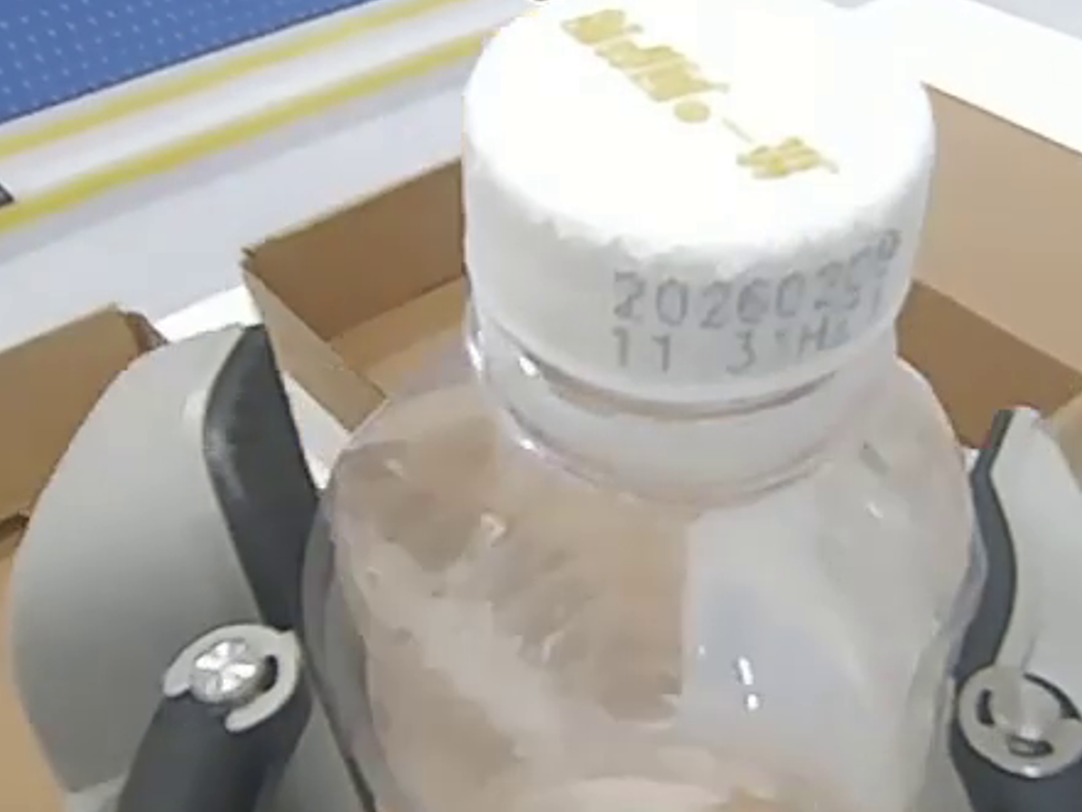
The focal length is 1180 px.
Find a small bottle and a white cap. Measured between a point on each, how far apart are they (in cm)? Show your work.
Small bottle: pixel (641, 572), depth ≈ 9.2 cm
White cap: pixel (695, 168), depth ≈ 7.8 cm
Offset across the image ≈ 2.9 cm
Depth offset = 9.2 - 7.8 = 1.4 cm
Straight-line distance = √(offset across the image² + depth offset²) = √(2.9² + 1.4²) = 3.2 cm
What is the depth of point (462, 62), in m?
2.66
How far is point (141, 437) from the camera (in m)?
0.11
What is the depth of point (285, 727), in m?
0.09
